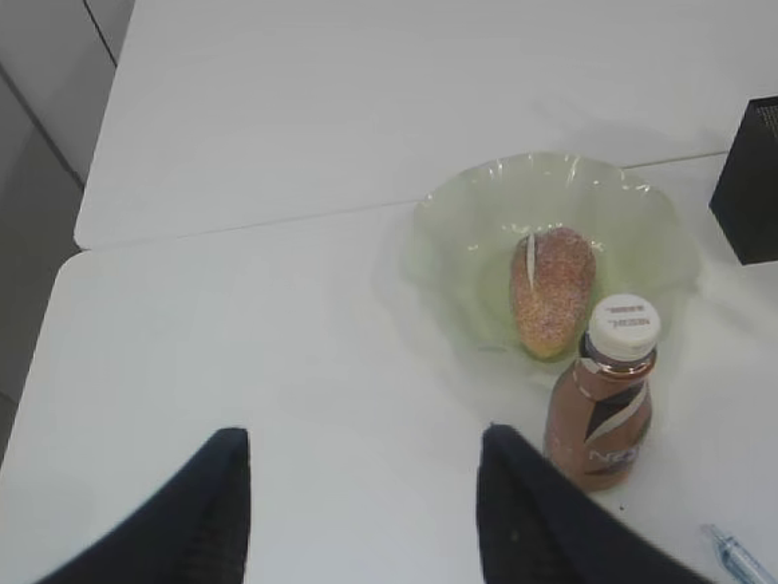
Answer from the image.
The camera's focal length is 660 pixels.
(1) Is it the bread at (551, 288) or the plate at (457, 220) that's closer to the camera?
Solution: The bread.
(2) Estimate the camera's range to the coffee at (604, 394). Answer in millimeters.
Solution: 355 mm.
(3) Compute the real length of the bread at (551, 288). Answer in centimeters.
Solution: 10 cm.
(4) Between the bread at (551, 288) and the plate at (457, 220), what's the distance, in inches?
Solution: 5 in.
